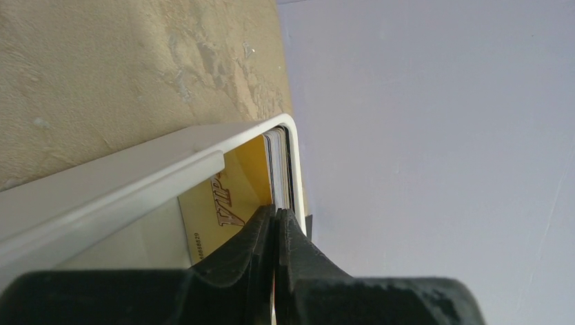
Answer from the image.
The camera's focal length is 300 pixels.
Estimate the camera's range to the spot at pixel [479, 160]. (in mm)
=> The camera is 258 mm from the spot at pixel [479, 160].
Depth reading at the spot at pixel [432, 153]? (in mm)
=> It's about 272 mm away.
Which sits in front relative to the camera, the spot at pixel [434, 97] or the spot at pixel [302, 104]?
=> The spot at pixel [434, 97] is in front.
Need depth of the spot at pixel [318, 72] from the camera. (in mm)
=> 281 mm, roughly.
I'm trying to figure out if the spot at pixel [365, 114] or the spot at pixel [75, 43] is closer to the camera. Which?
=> It's the spot at pixel [75, 43].
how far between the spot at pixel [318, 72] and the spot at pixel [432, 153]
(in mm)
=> Best guess: 131 mm.
